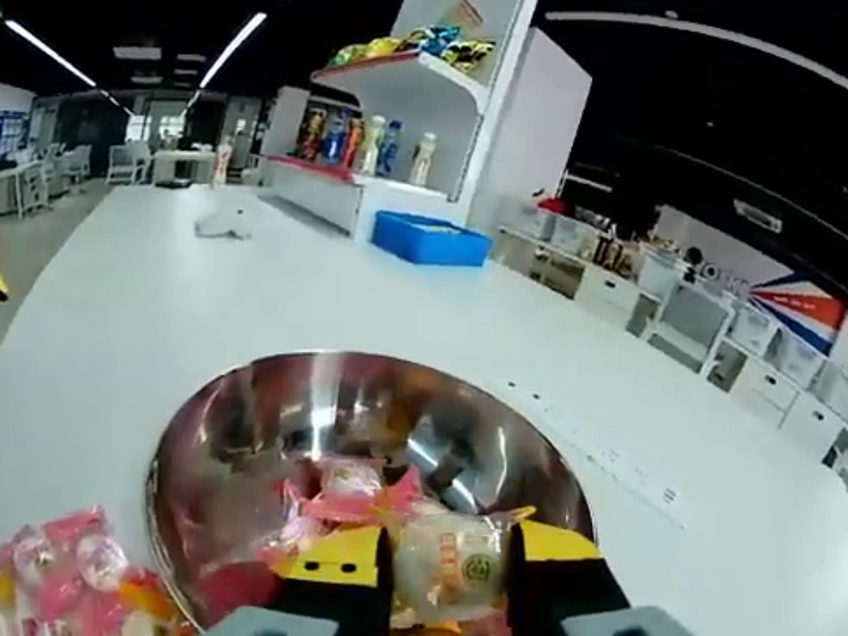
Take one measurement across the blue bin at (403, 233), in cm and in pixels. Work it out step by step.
Real size ≈ 31.1 cm
Opposite edges: (374, 231), (488, 252)
Apparent size = sqrt((488 - 374)^2 + (252 - 231)^2) = 116 px
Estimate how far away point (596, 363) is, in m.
0.594
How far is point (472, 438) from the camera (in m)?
0.202
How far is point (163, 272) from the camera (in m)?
0.445
